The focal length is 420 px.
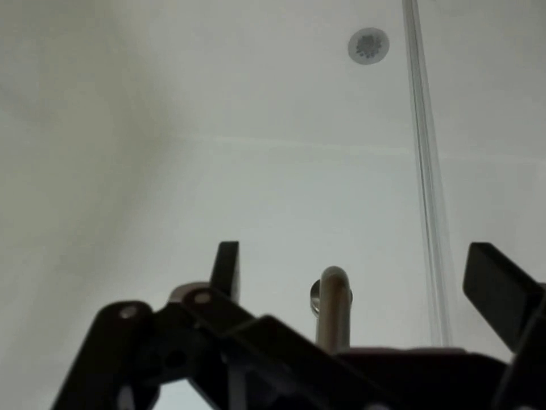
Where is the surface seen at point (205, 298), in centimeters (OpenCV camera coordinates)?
(-1.8, 2.5, 11.4)

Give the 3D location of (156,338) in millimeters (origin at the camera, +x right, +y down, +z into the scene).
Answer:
(-30, 35, 109)

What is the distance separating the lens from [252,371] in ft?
0.300

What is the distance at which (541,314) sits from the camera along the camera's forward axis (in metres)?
0.103

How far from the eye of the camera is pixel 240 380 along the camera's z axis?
0.318ft

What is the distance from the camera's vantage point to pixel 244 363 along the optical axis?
3.62 inches

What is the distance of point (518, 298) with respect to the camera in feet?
0.414

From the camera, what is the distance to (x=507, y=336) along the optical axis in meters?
0.132

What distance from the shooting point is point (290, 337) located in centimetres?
9.0

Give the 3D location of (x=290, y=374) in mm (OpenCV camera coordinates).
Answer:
(3, 33, 81)

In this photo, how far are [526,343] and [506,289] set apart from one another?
46 mm

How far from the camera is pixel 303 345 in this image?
3.45 inches

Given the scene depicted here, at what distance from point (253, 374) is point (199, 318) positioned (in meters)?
0.022

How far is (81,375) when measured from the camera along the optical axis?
86 mm
